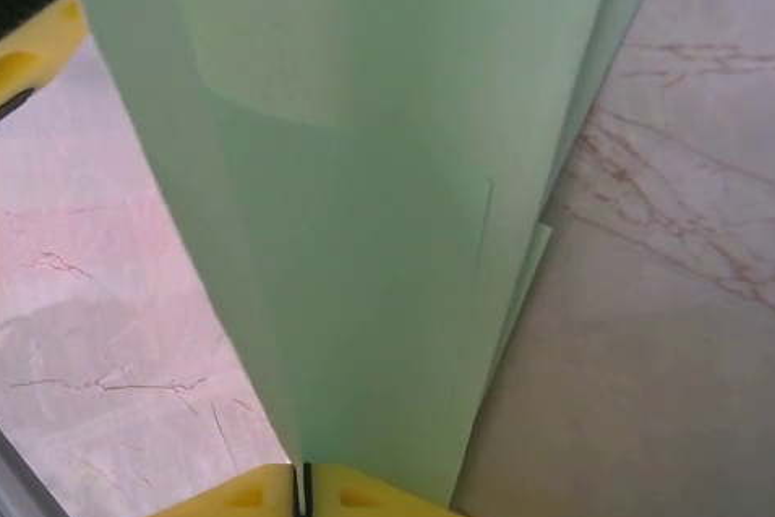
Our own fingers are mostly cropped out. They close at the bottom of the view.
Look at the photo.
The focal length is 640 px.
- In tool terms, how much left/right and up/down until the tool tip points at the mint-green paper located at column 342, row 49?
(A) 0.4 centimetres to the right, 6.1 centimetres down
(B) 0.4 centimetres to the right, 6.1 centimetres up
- B
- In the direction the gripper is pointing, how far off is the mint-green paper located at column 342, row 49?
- 1.2 centimetres
